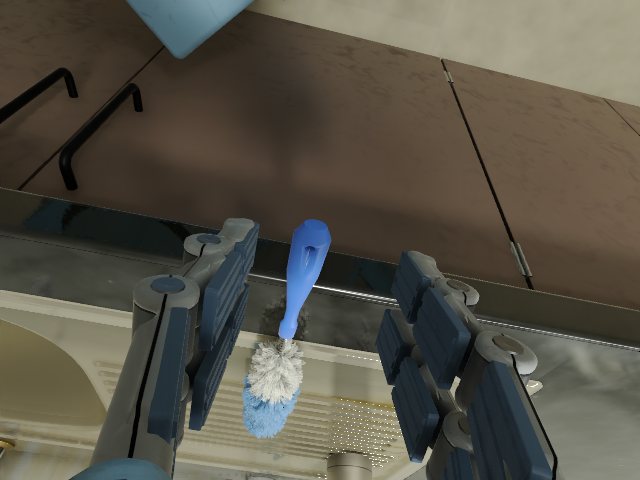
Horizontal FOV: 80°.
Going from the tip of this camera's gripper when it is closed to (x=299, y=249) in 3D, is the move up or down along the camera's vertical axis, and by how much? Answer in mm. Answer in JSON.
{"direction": "up", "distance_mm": 21}

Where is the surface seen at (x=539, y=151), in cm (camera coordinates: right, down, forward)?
(36.5, -14.7, 63.2)

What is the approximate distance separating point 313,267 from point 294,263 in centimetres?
1.1

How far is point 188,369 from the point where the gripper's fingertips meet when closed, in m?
0.05

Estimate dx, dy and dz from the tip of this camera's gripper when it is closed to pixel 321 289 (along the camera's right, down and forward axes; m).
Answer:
(0.001, 0.010, 0.133)

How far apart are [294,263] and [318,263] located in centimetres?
1.4

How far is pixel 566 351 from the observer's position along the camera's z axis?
0.31 m

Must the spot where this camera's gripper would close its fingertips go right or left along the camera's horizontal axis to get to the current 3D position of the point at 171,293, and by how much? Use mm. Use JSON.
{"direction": "left", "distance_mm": 35}

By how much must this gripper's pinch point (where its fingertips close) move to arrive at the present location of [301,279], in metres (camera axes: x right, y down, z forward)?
(-0.011, -0.004, 0.075)

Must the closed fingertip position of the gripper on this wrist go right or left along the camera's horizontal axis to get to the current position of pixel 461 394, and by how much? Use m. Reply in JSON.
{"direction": "right", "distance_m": 0.038}

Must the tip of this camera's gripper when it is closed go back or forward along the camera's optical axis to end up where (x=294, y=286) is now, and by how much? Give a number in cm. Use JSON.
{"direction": "forward", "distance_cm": 8.2}

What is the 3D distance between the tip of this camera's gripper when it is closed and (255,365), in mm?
188

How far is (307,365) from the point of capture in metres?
0.38

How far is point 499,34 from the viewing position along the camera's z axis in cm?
91.1

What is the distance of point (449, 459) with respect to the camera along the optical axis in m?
0.10

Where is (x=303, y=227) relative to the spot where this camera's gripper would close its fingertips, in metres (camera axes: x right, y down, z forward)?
(-0.009, -0.033, 0.050)

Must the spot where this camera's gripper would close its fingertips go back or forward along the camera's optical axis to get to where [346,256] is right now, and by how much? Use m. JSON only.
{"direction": "forward", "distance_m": 0.155}

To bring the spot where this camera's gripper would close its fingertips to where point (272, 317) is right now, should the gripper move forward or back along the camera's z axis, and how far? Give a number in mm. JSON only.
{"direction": "forward", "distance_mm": 163}

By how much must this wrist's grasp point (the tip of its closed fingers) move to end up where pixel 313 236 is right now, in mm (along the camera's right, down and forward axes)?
(-4, -28, 50)

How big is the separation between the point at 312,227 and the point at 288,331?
0.10 meters
